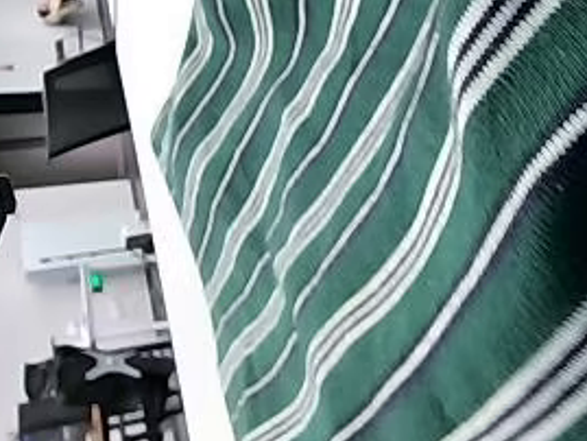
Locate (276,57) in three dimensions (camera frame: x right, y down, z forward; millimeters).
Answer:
(-5, -51, 203)

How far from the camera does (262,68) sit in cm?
21.6

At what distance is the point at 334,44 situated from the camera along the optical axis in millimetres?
160

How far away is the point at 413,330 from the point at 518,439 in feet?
0.08

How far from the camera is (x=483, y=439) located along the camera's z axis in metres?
0.12

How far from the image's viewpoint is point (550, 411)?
107mm

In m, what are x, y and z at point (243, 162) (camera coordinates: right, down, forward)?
(-0.018, -0.022, 0.243)

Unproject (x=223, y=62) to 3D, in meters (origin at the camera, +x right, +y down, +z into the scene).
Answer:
(-0.027, -0.061, 0.250)

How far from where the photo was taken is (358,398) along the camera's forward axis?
0.15 m

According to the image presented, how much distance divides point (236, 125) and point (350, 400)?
4.77 inches

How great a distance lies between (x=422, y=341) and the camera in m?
0.12

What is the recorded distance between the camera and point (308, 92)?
17.9 centimetres

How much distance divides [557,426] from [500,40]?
6.2 centimetres

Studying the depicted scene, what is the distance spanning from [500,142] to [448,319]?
38 millimetres

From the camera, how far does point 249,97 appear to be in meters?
0.23

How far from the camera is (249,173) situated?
237 millimetres
